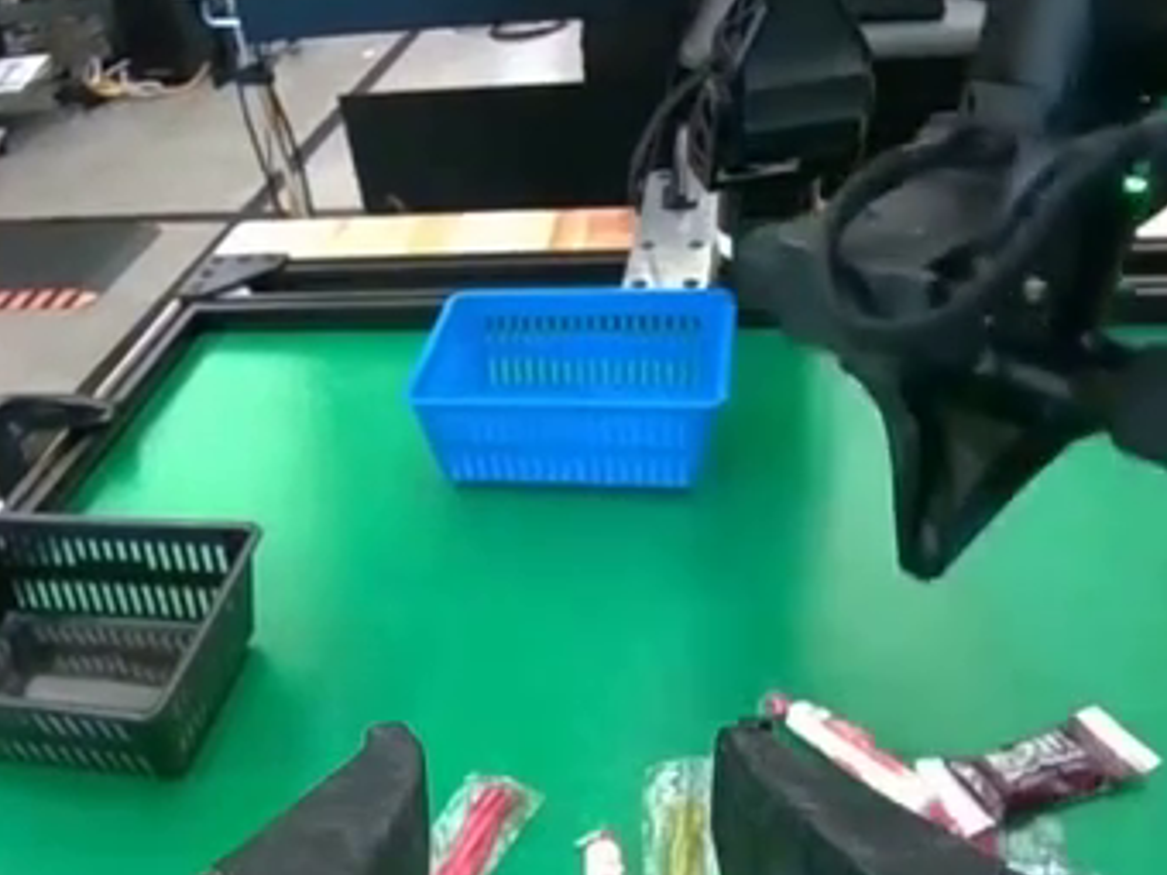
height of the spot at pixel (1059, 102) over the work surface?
It's 21.2 centimetres up.

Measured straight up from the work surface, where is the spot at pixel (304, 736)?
It's 0.0 centimetres up.

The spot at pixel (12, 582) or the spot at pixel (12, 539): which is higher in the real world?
The spot at pixel (12, 539) is higher.

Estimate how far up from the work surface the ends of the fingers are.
I'd estimate 24.1 centimetres.

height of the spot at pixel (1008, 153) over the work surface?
Its height is 19.9 centimetres.

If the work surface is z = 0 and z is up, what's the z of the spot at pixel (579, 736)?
Its height is 0.0 centimetres.

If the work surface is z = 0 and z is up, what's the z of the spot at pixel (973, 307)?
Its height is 18.1 centimetres.

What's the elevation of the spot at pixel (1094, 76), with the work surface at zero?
It's 21.8 centimetres up.

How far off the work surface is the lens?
The camera is at 32.8 centimetres.

